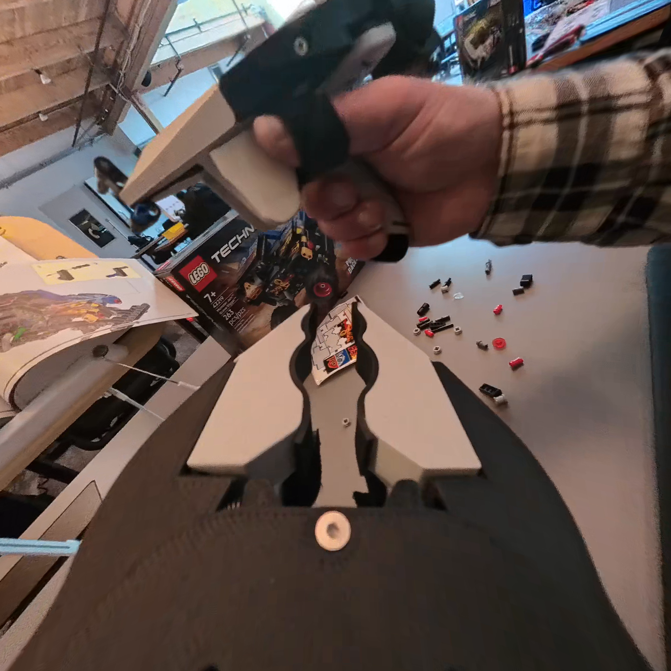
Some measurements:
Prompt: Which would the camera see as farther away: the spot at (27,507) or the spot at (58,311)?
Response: spot at (27,507)

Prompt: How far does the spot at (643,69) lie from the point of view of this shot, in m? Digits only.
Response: 0.13

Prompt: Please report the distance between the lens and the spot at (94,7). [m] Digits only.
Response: 3.89

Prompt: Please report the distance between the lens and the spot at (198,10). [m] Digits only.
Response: 4.81

